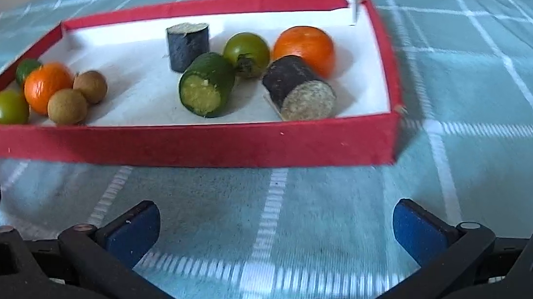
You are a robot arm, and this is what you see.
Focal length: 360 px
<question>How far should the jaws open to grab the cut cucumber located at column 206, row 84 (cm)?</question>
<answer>3.3</answer>
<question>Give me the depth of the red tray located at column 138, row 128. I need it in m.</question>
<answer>0.176</answer>
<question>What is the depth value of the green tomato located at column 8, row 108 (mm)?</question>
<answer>220</answer>
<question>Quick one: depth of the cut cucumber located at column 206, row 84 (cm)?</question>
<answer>22.2</answer>
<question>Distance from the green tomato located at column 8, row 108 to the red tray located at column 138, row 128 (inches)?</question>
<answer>5.5</answer>
